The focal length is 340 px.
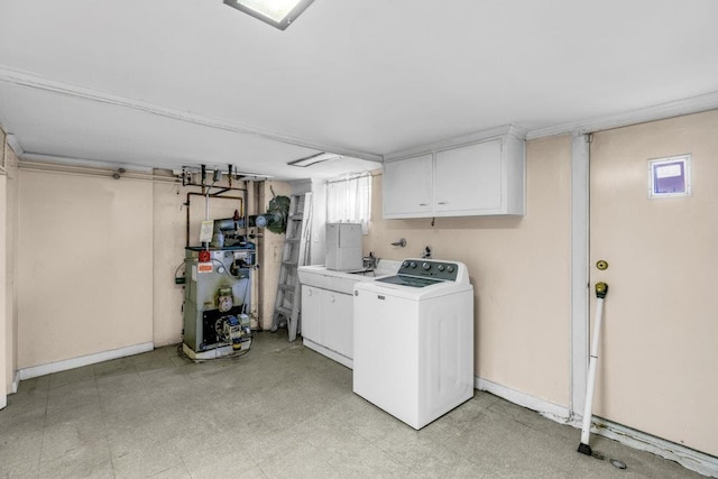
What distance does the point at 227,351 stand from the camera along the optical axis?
3943 millimetres

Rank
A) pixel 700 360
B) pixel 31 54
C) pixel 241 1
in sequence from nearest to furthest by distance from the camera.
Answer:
pixel 241 1 → pixel 31 54 → pixel 700 360

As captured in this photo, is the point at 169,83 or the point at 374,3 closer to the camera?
the point at 374,3

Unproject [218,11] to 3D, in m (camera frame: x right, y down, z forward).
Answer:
(-0.51, -0.82, 1.21)

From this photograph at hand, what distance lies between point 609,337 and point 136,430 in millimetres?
3499

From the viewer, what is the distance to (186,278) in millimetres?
4195

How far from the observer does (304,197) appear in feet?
15.6

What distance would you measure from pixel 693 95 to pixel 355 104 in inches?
78.0

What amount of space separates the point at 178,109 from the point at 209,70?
652 mm

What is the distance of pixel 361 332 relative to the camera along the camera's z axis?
9.45ft

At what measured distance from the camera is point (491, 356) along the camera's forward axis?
303cm

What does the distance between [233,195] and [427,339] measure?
3457 millimetres

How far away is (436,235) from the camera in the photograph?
3.46m

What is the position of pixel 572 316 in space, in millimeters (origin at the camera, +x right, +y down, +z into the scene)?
(1617, 586, 2547)

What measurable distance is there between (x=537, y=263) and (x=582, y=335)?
0.61 metres

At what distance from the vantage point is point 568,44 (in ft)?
4.67

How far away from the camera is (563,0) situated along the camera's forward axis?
1159 millimetres

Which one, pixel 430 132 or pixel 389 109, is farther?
pixel 430 132

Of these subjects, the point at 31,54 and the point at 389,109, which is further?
the point at 389,109

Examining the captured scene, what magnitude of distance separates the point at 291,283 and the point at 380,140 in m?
2.75

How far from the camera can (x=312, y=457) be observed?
217cm

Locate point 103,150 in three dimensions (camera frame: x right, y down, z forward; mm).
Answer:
(-2460, -854, 3244)

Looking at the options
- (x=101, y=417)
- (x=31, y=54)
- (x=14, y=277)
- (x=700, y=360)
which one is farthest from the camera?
(x=14, y=277)
